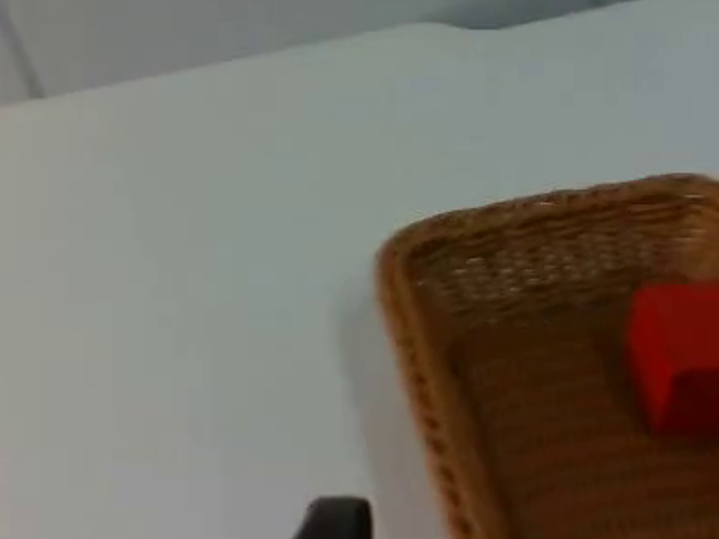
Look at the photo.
Question: The basket at (415, 335) — depth?
1) 1796 mm
2) 518 mm
3) 964 mm
Answer: 2

Question: I wonder if point (268, 2) is further away from the camera than point (482, 387).
1) No
2) Yes
Answer: 2

Question: farther from camera: point (541, 192) than the cube at (699, 355)?
1) Yes
2) No
Answer: 1

Question: When you look at this photo, can you tell me which of the two, point (106, 277) or point (262, 6), is positioned farther away from the camera that took it?
1) point (106, 277)
2) point (262, 6)
Answer: 2

Question: How far is point (541, 192) away from the cube at (699, 355)?
1) 340 mm
2) 201 mm
3) 574 mm
Answer: 2

Question: How much distance separates the camera from point (597, 45)?
1) 765 mm
2) 2365 mm
3) 1114 mm
4) 1623 mm
Answer: 1

Question: What depth would a depth sensor at the camera report for point (288, 132)?
1) 1625 mm
2) 493 mm
3) 1092 mm
4) 734 mm
Answer: 4

